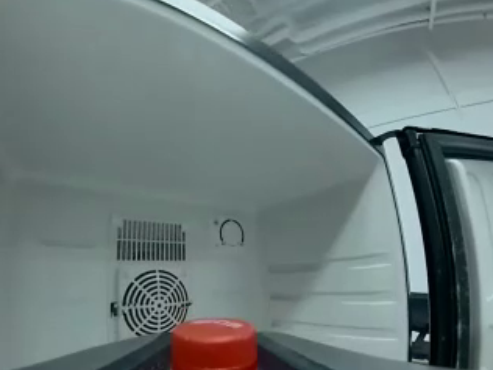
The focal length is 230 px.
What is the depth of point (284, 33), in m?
1.639
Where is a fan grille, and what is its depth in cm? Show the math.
Position in the image: (155, 305)
Edges: (123, 318), (184, 287)
Apparent size = √((184 - 123)² + (318 - 287)²) = 68 px
Physical size ≈ 8.0 cm
Distance from the camera = focal length × physical size / apparent size = 230 × 8.0 / 68 = 27.1 cm
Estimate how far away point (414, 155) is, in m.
0.208
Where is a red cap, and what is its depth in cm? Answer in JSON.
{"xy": [211, 352], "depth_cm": 8.3}
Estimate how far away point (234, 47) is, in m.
0.112
